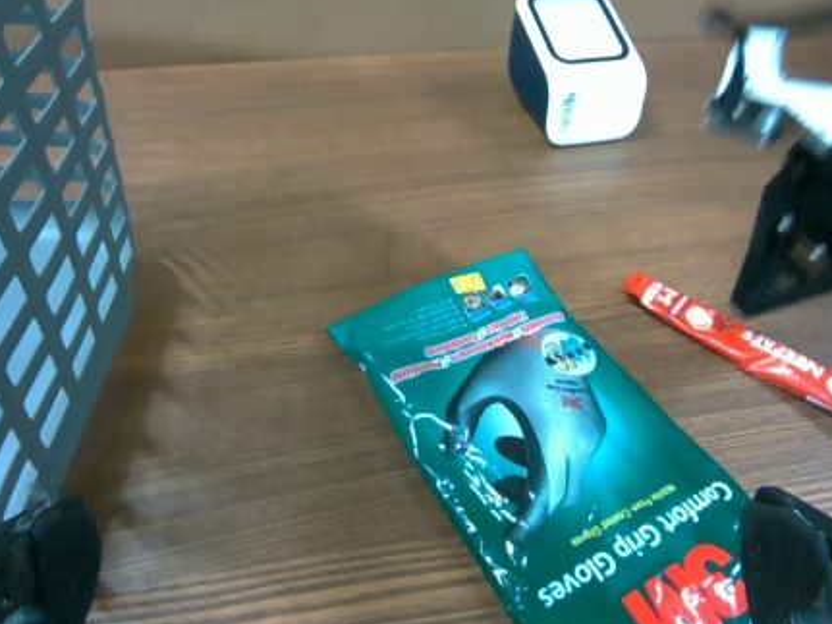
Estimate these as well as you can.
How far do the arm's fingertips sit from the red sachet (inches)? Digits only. 13.2
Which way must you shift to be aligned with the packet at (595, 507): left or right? right
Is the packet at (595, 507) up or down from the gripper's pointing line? down
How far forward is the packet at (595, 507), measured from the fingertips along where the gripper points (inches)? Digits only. 5.7
